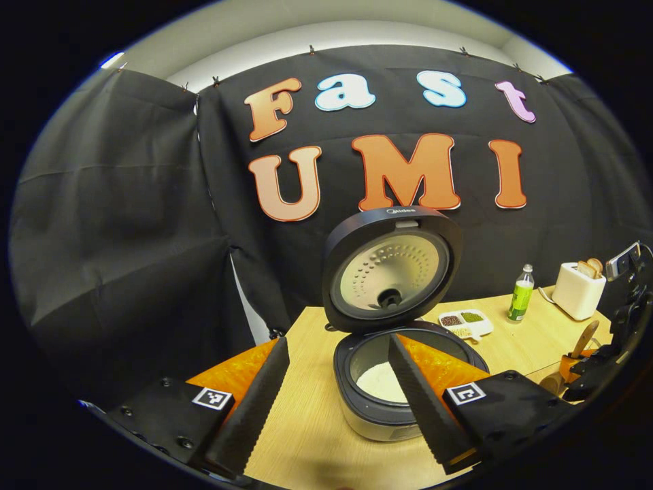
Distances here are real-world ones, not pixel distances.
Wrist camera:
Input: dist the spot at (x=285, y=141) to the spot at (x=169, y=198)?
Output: around 52.5cm
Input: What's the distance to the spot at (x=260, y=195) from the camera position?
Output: around 85.8cm
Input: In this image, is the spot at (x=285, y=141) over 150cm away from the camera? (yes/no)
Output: no
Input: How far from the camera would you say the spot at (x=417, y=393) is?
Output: around 7.7cm
